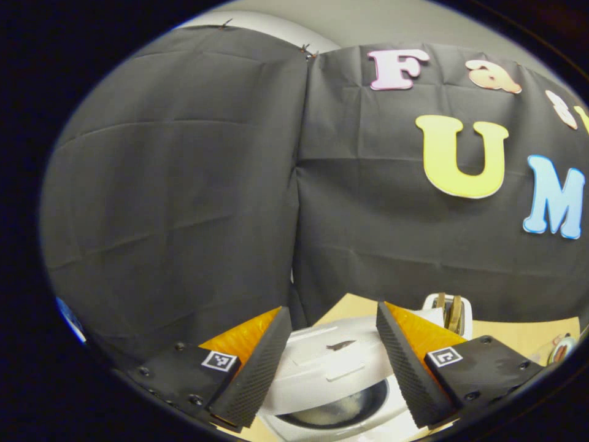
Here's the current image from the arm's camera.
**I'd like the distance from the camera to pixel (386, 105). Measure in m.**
About 0.597 m.

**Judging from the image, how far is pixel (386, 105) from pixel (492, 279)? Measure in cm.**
About 88.2 cm.

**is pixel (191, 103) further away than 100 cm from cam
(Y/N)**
N.

